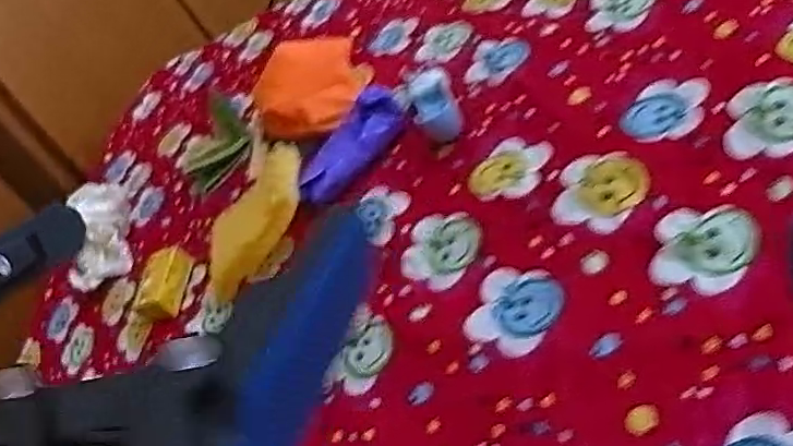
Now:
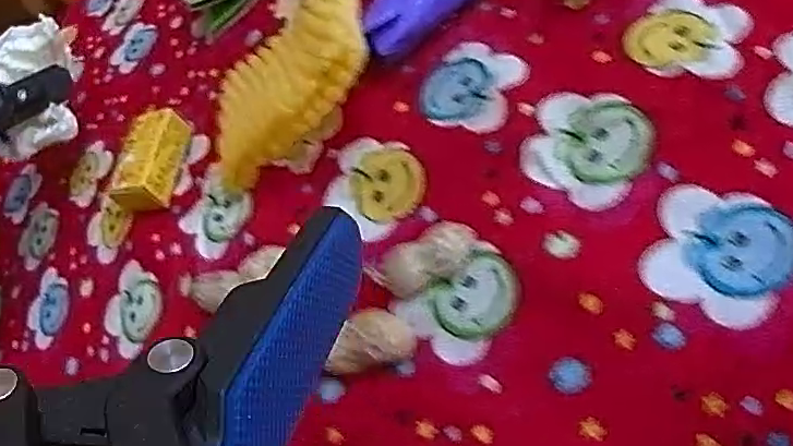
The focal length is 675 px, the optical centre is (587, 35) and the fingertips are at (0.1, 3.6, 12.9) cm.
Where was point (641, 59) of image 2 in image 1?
[477, 189]
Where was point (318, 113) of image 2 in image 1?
[271, 240]
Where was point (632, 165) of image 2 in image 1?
[467, 258]
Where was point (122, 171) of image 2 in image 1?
[142, 293]
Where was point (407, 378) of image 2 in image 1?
[328, 405]
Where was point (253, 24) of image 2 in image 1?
[234, 185]
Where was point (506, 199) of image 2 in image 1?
[391, 287]
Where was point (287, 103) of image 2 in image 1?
[251, 234]
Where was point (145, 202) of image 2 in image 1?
[160, 313]
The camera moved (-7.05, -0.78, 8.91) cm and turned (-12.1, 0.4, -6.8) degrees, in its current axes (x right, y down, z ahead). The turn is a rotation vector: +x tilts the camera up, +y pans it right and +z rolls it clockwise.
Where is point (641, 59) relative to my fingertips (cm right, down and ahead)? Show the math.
Same point in image 1: (477, 189)
Lens distortion: small
With the camera's turn undone = (477, 189) rotated by (12.1, -0.4, 6.8) degrees = (466, 30)
Disparity in x = 466 - 641 = -175 px
Pixels from centre = 466 - 587 = -121 px
Depth = (focal length × move right - pixels from centre × move ahead) / disparity = (675 × (-7.05) - (-121) × 8.91) / (-175) = (-4758.75 - (-1078.11)) / (-175) = -3680.64 / (-175) = 21.0 cm
Right of the camera = (x - centre x) × depth / focal length = (641 - 587) × 21.0 / 675 = 1.7 cm
Down from the camera = (y - centre y) × depth / focal length = (59 - 35) × 21.0 / 675 = 0.7 cm
Offset = (right, down, depth) - fingertips = (1.7, 0.7, 21.0) - (0.1, 3.6, 12.9) = (1.6, -2.9, 8.1) cm
Between the fingers? no
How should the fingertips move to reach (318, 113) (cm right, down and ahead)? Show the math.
Same point in image 1: (271, 240)
Lens distortion: too large to triangulate
Depth ≈ 20.5 cm
Right of the camera ≈ -8.7 cm
Down from the camera ≈ 2.5 cm
Offset = (right, down, depth) - fingertips = (-8.7, 2.5, 20.5) - (0.1, 3.6, 12.9) = (-8.8, -1.1, 7.6) cm
Between the fingers? no
